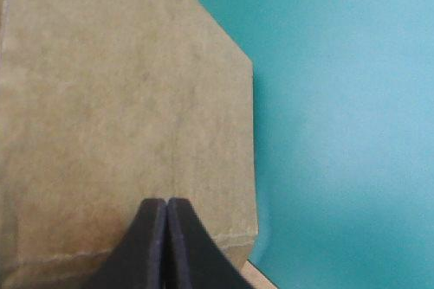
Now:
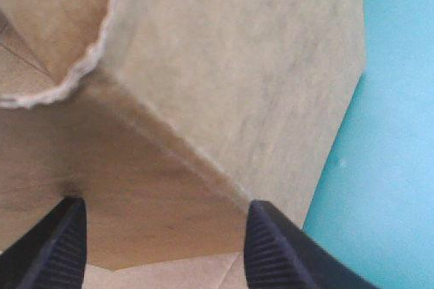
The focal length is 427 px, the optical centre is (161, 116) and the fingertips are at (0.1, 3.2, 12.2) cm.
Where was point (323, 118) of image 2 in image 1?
[232, 132]
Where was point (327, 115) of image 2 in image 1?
[235, 126]
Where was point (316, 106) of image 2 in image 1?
[220, 129]
